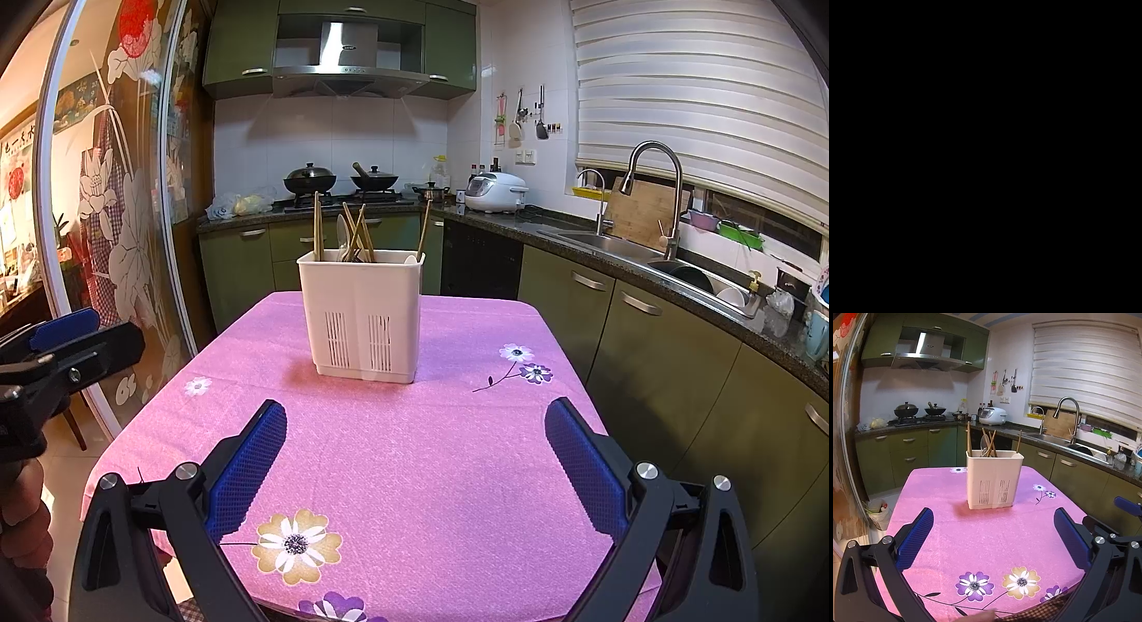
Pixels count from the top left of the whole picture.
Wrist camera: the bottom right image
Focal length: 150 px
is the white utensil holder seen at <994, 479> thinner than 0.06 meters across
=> no
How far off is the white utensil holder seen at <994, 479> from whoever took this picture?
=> approx. 37.6 centimeters
